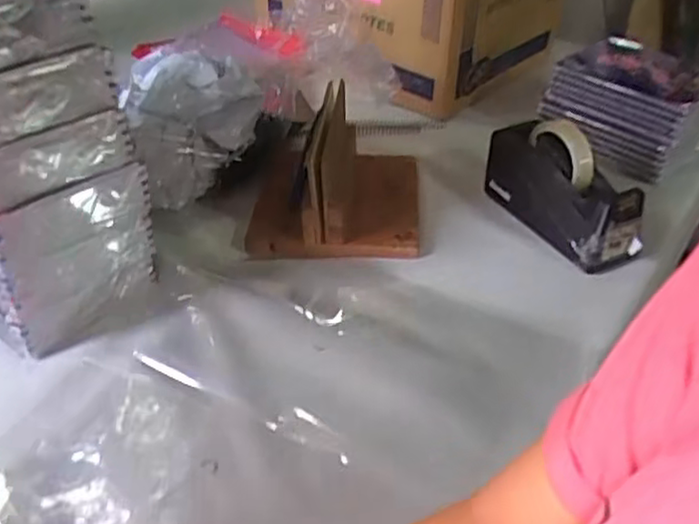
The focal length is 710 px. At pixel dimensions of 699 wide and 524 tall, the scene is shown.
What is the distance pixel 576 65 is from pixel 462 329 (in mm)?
445

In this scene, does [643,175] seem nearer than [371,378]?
No

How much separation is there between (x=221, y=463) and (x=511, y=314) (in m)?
0.33

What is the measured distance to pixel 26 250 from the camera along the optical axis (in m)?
0.64

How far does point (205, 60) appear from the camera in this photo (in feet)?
2.78

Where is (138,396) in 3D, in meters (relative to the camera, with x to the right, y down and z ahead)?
(-0.191, 0.122, 0.643)

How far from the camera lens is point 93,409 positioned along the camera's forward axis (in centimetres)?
64.2

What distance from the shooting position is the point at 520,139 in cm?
84.3

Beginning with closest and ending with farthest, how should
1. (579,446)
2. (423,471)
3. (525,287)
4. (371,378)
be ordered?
(579,446) < (423,471) < (371,378) < (525,287)

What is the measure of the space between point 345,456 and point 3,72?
40.7 centimetres

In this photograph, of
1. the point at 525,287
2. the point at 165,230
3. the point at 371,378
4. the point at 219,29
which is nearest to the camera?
the point at 371,378

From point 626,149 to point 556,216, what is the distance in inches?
8.44

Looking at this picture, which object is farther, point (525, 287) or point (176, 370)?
point (525, 287)

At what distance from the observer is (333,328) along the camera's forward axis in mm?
709

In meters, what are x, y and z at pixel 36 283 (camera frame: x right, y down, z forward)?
(-0.292, 0.020, 0.663)

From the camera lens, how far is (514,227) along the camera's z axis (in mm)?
838

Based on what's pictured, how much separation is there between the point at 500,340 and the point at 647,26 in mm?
2175

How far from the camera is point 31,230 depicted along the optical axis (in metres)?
0.63

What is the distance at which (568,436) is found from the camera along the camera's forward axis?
318 millimetres

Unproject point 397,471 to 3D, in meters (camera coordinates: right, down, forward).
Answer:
(0.039, 0.173, 0.583)

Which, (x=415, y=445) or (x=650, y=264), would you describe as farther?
(x=650, y=264)

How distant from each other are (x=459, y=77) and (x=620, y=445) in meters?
0.83

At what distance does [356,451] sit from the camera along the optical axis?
59.6 centimetres
